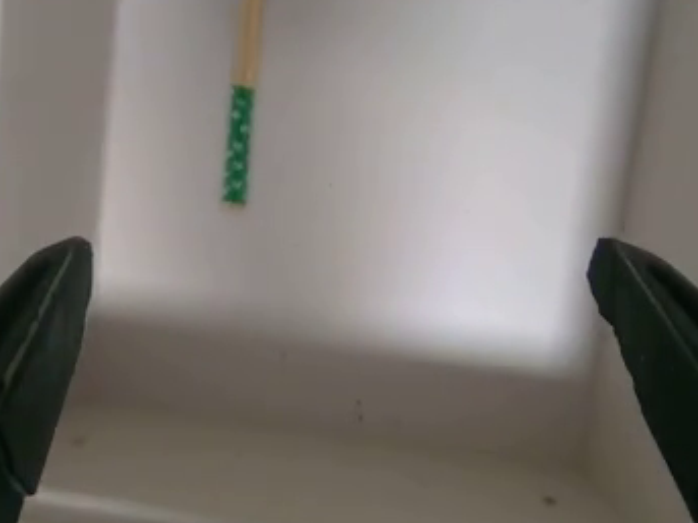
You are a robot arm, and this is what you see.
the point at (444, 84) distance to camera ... 41.4 cm
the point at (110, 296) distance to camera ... 41.5 cm
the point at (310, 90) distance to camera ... 41.5 cm
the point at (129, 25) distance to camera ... 39.9 cm
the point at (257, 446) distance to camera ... 38.5 cm
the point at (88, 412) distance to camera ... 39.4 cm
